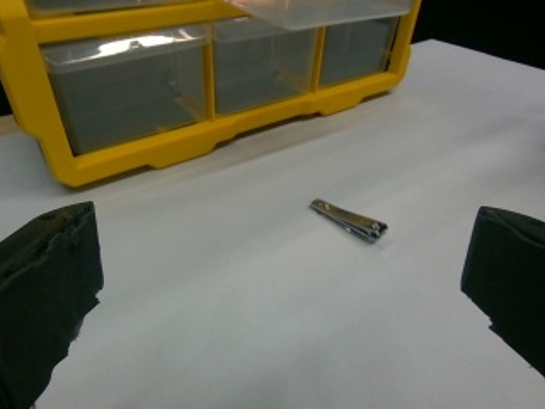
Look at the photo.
I want to know how far the spot at pixel x=230, y=287 is from the camera. Give it in mm.
=> 217
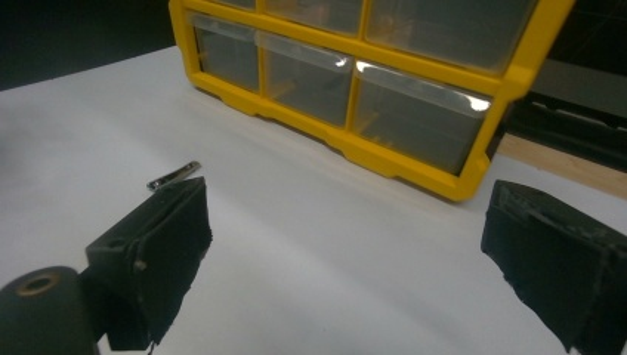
I want to know how far the spot at pixel x=315, y=42 is from the camera. Give it in mm.
=> 303
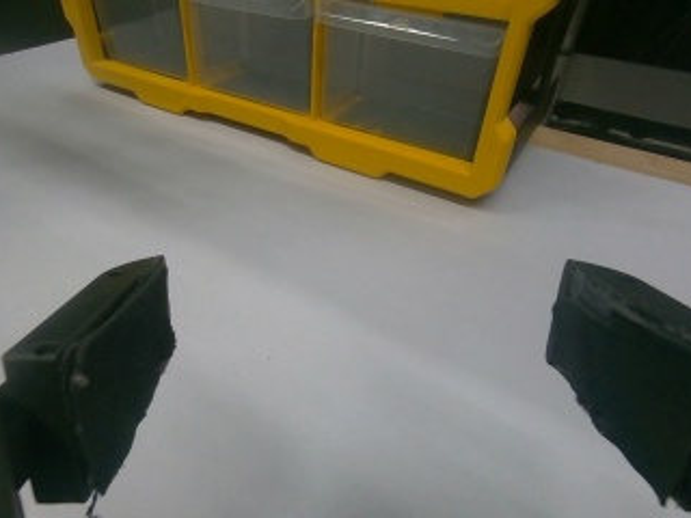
I want to know how far the spot at pixel x=258, y=367 is from the camera. Give it in mm.
=> 197
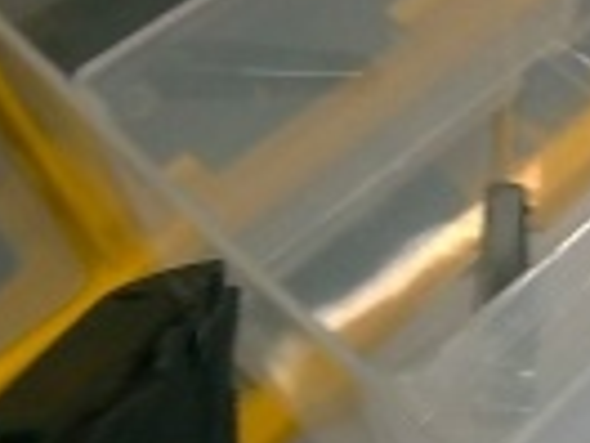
I want to know how far the spot at pixel x=265, y=436 is from the camera. Give it in mm.
=> 296
